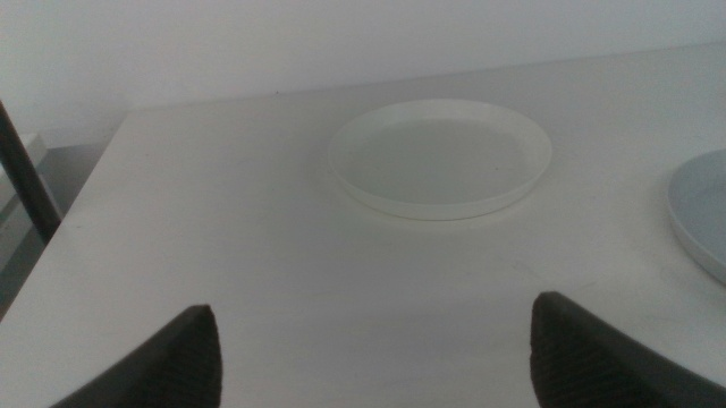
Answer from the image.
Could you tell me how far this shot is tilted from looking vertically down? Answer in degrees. 56 deg
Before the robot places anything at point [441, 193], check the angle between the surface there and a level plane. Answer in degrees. 1 deg
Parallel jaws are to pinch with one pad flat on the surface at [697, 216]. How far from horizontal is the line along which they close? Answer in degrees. 88 deg
